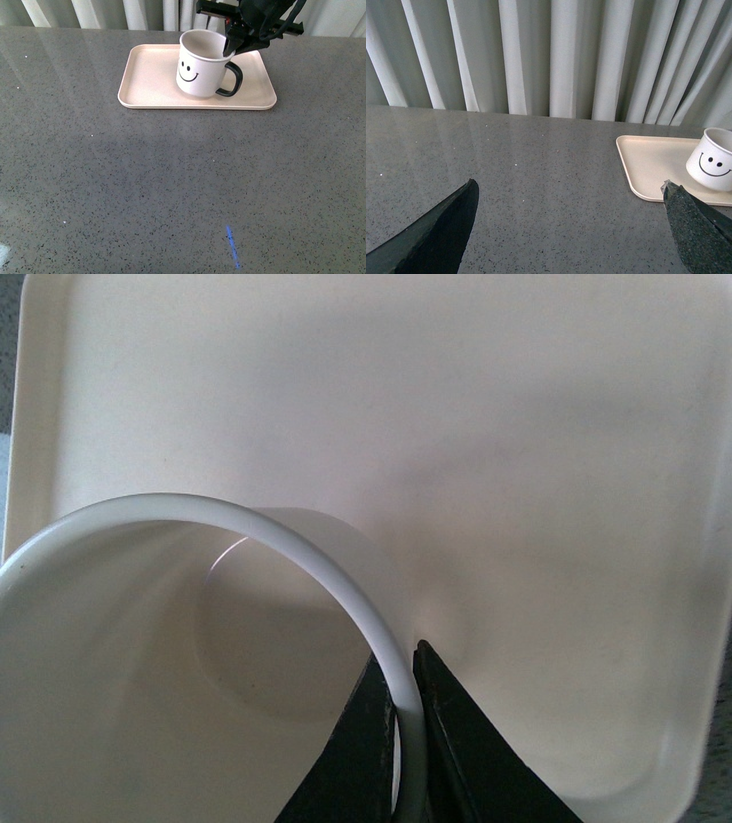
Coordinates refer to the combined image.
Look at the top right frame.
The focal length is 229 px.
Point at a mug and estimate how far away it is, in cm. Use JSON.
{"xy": [708, 147], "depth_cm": 39.9}
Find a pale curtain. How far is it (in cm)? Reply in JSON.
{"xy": [555, 56], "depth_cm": 60.4}
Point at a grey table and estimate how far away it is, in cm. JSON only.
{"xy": [538, 160], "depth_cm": 51.2}
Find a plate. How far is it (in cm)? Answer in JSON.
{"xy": [646, 166], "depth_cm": 50.3}
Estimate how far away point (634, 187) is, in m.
0.44
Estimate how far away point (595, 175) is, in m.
0.47
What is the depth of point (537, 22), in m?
0.58
